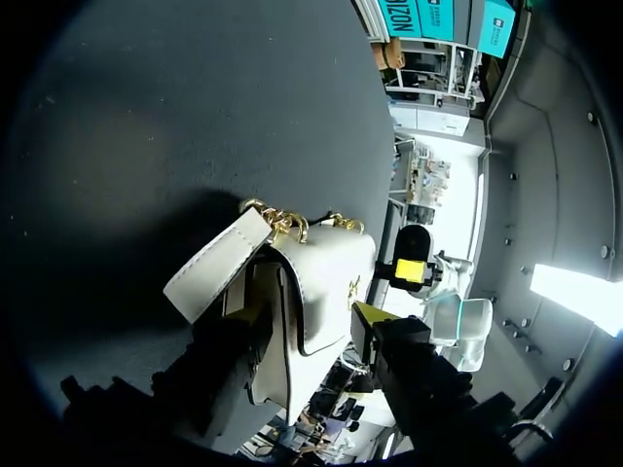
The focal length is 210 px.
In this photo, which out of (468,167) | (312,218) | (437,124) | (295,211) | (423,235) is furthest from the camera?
(468,167)

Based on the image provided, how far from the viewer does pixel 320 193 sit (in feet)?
0.678

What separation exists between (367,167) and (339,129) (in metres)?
0.162

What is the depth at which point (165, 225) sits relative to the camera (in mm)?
74

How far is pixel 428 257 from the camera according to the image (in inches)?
11.86

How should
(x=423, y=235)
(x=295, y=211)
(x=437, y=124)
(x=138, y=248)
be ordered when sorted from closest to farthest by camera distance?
(x=138, y=248) → (x=295, y=211) → (x=423, y=235) → (x=437, y=124)

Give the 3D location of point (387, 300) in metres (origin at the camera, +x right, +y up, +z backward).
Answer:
(1.787, -1.624, -4.390)

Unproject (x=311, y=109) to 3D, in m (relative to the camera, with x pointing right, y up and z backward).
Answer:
(0.001, 0.107, -0.159)

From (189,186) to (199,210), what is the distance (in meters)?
0.013

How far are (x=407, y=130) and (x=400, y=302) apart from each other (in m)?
3.922

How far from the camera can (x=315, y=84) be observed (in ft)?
0.509

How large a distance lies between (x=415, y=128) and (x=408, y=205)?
1821 millimetres

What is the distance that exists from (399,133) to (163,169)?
4951 millimetres

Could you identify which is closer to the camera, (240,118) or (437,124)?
(240,118)

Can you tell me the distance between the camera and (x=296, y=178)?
0.162 metres

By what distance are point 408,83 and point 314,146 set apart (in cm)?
380.9

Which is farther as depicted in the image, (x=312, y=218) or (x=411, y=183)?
(x=411, y=183)

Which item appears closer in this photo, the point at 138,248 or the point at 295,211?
the point at 138,248

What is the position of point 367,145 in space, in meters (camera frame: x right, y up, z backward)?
(0.101, 0.154, -0.340)

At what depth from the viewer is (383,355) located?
65mm

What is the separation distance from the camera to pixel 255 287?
0.096 meters

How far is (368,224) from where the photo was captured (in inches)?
17.95

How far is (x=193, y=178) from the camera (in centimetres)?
8.3
